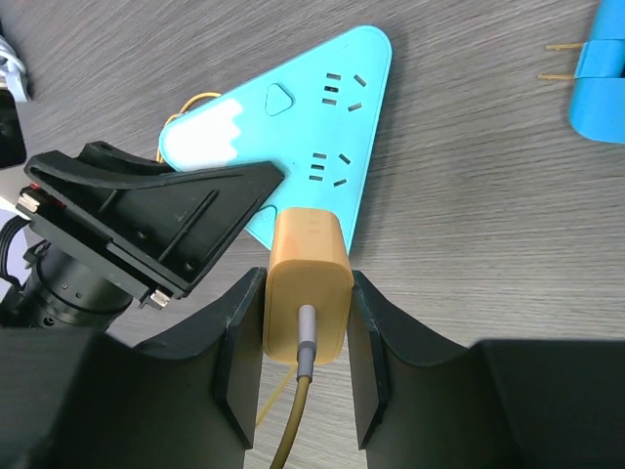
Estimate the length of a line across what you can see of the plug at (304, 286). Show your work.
Actual span: about 2.7 cm
Edge pixels: (267, 281), (351, 293)
Apparent span = sqrt((351 - 267)^2 + (293 - 281)^2) = 85 px
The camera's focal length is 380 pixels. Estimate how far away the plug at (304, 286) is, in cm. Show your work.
Distance from the camera = focal length * actual span / apparent span = 380 * 2.7 / 85 = 12.1 cm
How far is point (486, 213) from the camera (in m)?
0.205
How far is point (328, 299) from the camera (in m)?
0.121
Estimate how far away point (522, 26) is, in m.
0.180
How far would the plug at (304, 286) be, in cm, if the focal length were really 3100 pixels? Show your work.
Distance from the camera = focal length * actual span / apparent span = 3100 * 2.7 / 85 = 98.5 cm
